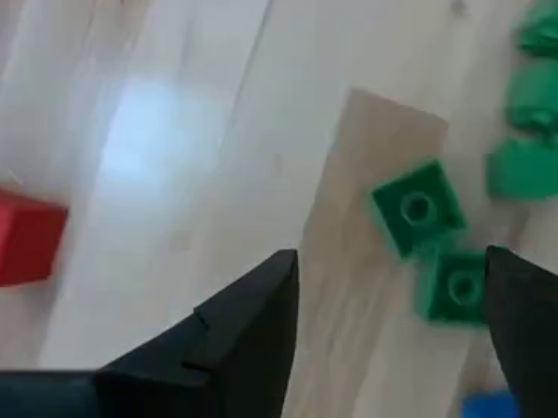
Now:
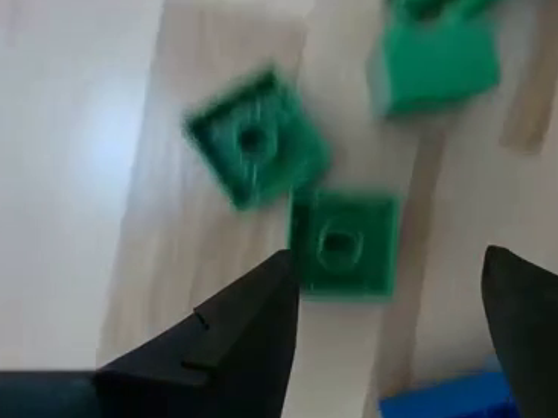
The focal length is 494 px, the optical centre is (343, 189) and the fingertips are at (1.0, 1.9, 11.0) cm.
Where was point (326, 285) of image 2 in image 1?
[453, 317]
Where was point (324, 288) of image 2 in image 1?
[452, 318]
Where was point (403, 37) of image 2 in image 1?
[525, 147]
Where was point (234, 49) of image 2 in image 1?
[395, 135]
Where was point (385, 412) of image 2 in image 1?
[465, 409]
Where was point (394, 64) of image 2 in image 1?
[515, 164]
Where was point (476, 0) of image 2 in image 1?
out of view
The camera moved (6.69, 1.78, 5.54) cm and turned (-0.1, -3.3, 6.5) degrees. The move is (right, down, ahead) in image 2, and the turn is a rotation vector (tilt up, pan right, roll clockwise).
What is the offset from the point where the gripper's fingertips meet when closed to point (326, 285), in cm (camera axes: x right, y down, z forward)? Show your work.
Same point in image 1: (453, 317)
Lens distortion: small
With the camera's turn undone = (453, 317) rotated by (0.1, 3.3, -6.5) degrees = (497, 303)
Disparity in x = 497 − 326 = 171 px
Pixels from centre = 497 − 343 = 154 px
Depth = (focal length × move right − pixels from centre × move ahead) / disparity = (494 × 6.69 − 154 × 5.54) / 171 = (3304.86 − 853.16) / 171 = 2451.7 / 171 = 14.3 cm
Right of the camera = (x − centre x) × depth / focal length = (326 − 343) × 14.3 / 494 = -0.5 cm
Down from the camera = (y − centre y) × depth / focal length = (285 − 189) × 14.3 / 494 = 2.8 cm
Offset = (right, down, depth) − fingertips = (-0.5, 2.8, 14.3) − (1.0, 1.9, 11.0) = (-1.5, 0.9, 3.3) cm
Would closing now pinch that exact spot? no
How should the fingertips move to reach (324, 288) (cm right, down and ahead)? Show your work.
Same point in image 1: (452, 318)
Lens distortion: small
With the camera's turn undone = (452, 318) rotated by (0.1, 3.3, -6.5) degrees = (496, 304)
Disparity in x = 496 − 324 = 172 px
Pixels from centre = 496 − 343 = 153 px
Depth = (focal length × move right − pixels from centre × move ahead) / disparity = (494 × 6.69 − 153 × 5.54) / 172 = (3304.86 − 847.62) / 172 = 2457.24 / 172 = 14.3 cm
Right of the camera = (x − centre x) × depth / focal length = (324 − 343) × 14.3 / 494 = -0.5 cm
Down from the camera = (y − centre y) × depth / focal length = (288 − 189) × 14.3 / 494 = 2.9 cm
Offset = (right, down, depth) − fingertips = (-0.5, 2.9, 14.3) − (1.0, 1.9, 11.0) = (-1.5, 1.0, 3.3) cm
Would closing now pinch that exact spot? no
